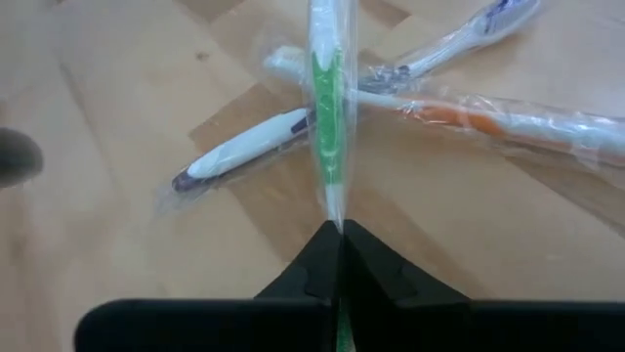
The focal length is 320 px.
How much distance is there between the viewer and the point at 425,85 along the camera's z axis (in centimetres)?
14.5

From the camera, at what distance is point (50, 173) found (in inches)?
6.66

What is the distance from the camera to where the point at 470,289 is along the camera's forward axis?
0.102 meters

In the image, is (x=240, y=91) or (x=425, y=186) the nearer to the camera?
(x=425, y=186)

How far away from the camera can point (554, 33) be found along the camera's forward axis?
0.476ft

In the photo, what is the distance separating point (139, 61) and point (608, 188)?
24.8 cm

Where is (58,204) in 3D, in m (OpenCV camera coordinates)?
(-0.129, 0.013, 0.157)

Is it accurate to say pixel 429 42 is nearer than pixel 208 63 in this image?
Yes

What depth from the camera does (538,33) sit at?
0.147m

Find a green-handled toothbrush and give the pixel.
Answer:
(329, 117)

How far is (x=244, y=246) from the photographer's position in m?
0.125

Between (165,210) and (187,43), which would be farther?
(187,43)

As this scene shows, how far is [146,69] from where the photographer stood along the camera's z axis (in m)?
0.196

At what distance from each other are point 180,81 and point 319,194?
116 millimetres

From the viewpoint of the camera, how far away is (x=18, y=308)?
133mm

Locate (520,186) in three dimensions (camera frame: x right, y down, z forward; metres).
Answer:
(0.075, 0.003, 0.115)

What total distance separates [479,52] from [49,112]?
0.250m

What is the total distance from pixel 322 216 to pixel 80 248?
4.38 inches
